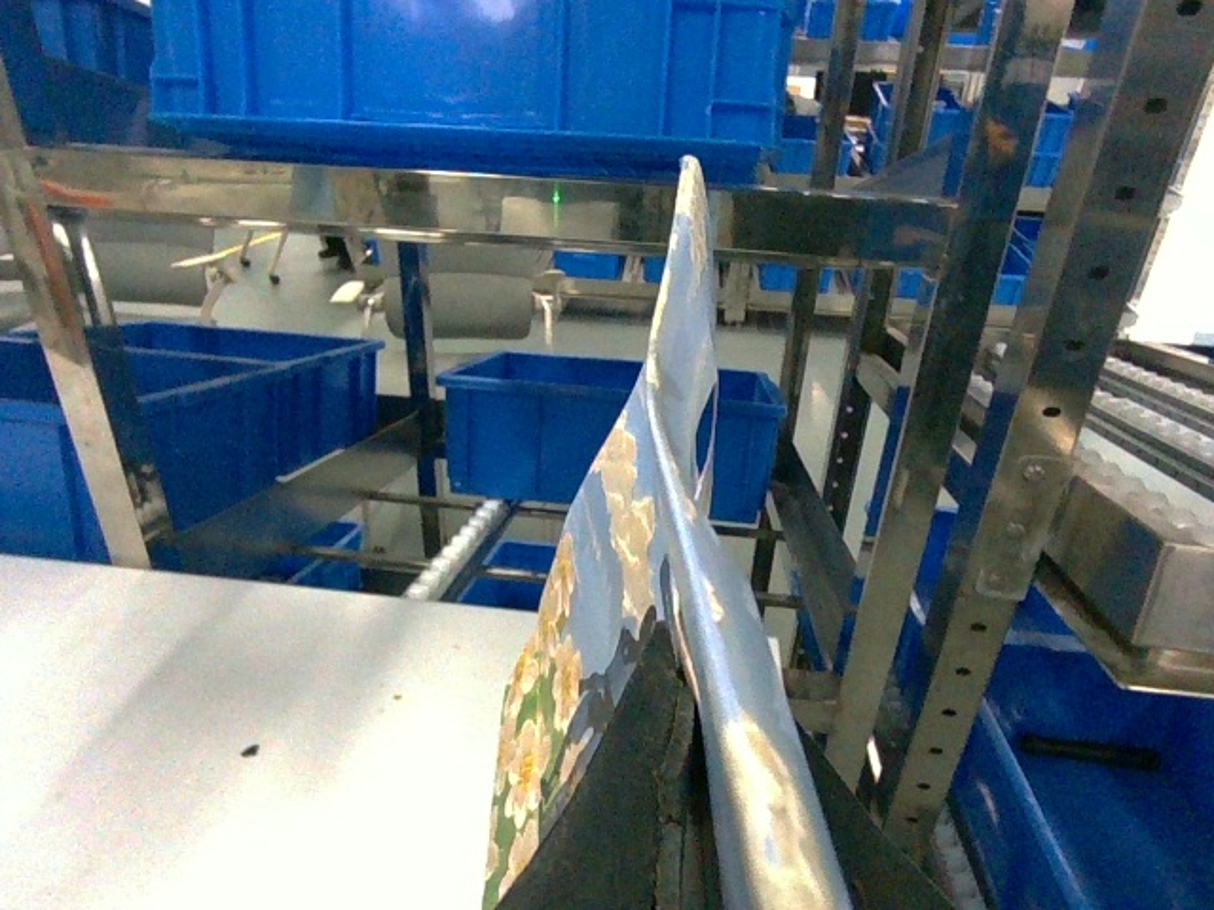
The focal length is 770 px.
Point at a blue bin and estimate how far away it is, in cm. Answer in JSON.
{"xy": [541, 86], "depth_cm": 46.6}
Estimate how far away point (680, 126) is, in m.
0.47
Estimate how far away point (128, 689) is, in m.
0.55
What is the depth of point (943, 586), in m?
0.63
